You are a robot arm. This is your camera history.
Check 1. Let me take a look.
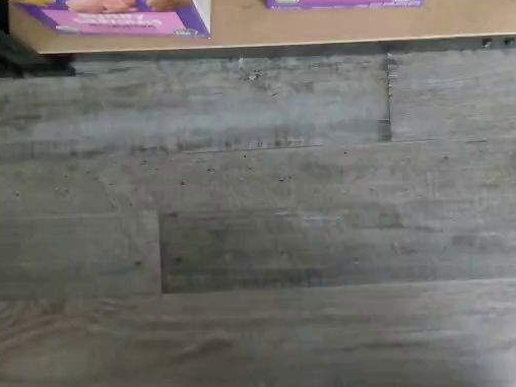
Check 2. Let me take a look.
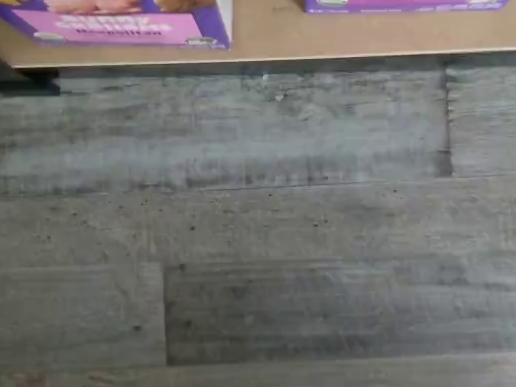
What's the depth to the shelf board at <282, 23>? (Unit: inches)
roughly 17.5 inches
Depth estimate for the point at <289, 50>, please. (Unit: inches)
roughly 17.5 inches
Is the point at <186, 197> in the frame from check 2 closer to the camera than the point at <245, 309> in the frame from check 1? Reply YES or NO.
YES
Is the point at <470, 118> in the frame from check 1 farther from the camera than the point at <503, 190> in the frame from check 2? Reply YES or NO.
YES
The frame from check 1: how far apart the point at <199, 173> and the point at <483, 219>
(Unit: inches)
roughly 11.4 inches
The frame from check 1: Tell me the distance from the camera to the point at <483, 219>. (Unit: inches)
roughly 23.8 inches
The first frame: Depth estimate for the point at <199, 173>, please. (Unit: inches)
roughly 24.9 inches
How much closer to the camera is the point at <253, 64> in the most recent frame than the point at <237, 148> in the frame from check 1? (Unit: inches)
4.5 inches
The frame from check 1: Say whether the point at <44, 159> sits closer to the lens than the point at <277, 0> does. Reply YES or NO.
NO
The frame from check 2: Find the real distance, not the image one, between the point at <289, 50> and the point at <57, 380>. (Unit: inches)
roughly 12.7 inches
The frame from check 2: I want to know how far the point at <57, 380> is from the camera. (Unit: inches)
roughly 19.9 inches
